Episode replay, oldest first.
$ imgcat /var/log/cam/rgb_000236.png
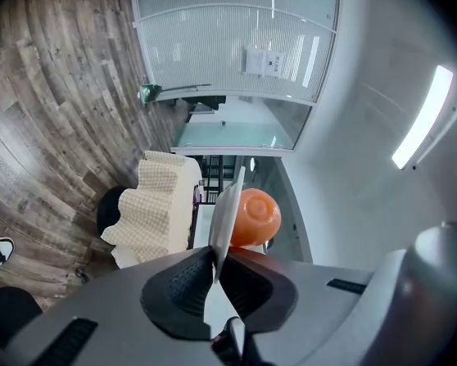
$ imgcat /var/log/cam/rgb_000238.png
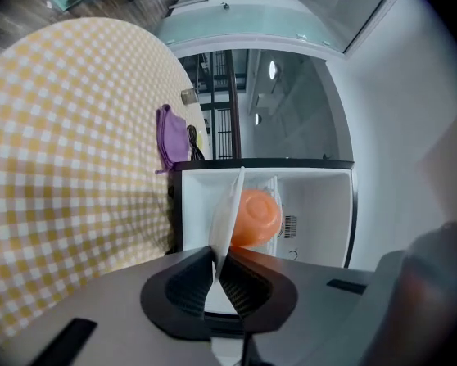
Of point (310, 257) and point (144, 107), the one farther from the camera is point (310, 257).
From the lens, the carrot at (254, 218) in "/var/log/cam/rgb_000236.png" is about 10 cm away.
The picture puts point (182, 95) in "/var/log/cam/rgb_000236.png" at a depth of 138 cm.
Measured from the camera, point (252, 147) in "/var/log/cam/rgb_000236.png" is 209 cm away.
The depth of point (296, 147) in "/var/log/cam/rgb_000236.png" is 207 cm.
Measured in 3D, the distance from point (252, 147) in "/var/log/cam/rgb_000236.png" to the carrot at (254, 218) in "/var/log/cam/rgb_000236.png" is 213 cm.
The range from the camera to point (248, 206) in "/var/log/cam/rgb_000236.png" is 11 cm.
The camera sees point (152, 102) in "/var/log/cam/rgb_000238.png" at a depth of 20 cm.
